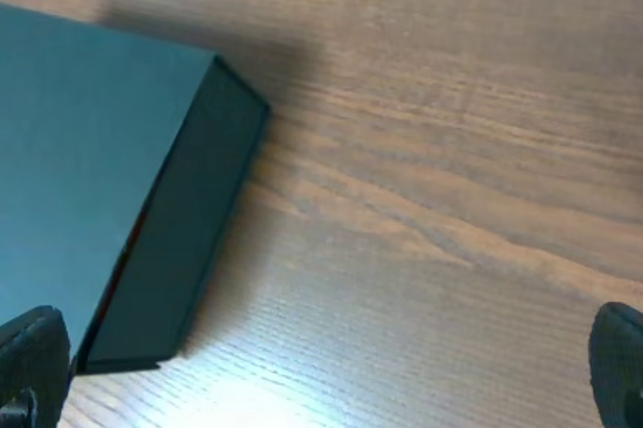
I want to know how far the teal box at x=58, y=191 is from the camera.
A) 30.0 cm
B) 47.6 cm
A) 30.0 cm
What is the lateral distance, with direction, from the gripper tips to the teal box?
A) 14.9 cm right
B) 14.9 cm left
B) 14.9 cm left
